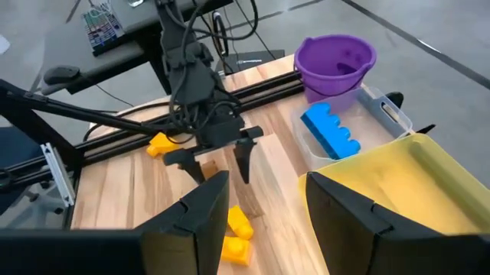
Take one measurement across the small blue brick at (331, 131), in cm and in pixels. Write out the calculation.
Real span ≈ 5.2 cm
Edges: (319, 141), (339, 126)
Span in pixels = √((339 - 319)² + (141 - 126)²) = 25 px
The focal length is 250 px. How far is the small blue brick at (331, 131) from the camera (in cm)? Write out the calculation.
Depth = focal length × real span / span in pixels = 250 × 5.2 / 25 = 52.0 cm
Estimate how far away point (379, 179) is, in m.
0.477
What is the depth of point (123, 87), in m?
2.224
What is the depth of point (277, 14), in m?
2.905
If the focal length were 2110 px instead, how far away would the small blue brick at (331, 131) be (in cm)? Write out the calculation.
Depth = focal length × real span / span in pixels = 2110 × 5.2 / 25 = 438.9 cm
